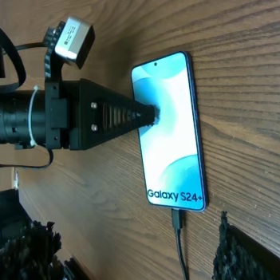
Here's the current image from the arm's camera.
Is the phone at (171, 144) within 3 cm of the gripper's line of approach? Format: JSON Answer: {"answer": false}
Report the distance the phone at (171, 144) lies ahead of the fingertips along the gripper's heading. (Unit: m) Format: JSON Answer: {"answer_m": 0.18}
